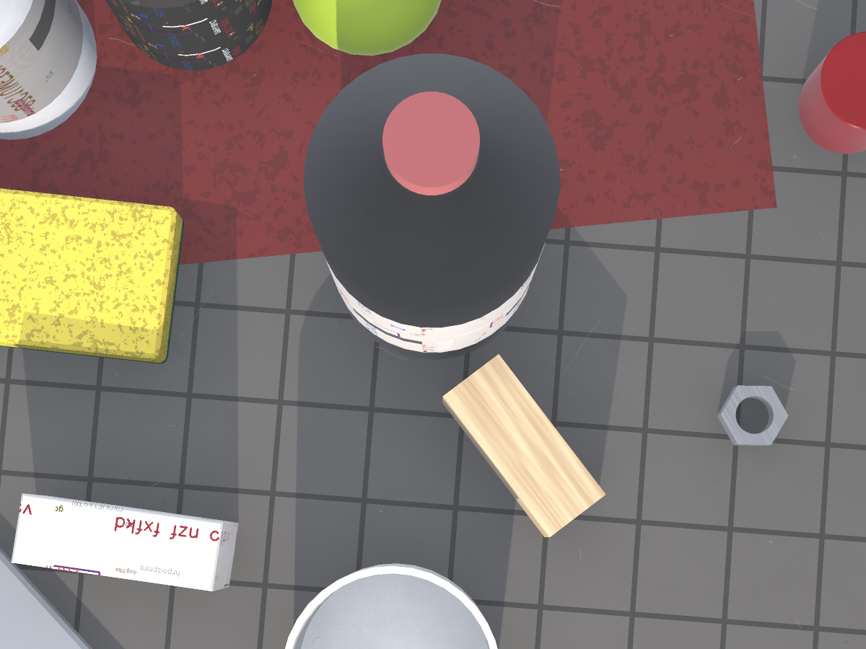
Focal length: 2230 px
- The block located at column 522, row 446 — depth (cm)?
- 94.1 centimeters
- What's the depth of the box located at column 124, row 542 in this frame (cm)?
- 91.2 centimeters
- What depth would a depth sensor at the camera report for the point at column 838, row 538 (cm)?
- 98.4 centimeters
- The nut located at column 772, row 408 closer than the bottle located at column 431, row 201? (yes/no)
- No
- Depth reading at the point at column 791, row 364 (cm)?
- 99.1 centimeters
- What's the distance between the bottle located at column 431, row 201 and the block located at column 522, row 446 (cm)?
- 25.3 centimeters
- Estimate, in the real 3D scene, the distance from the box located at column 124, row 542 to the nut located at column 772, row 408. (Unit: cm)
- 28.7 centimeters
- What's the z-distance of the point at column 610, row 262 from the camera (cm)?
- 99.5 centimeters
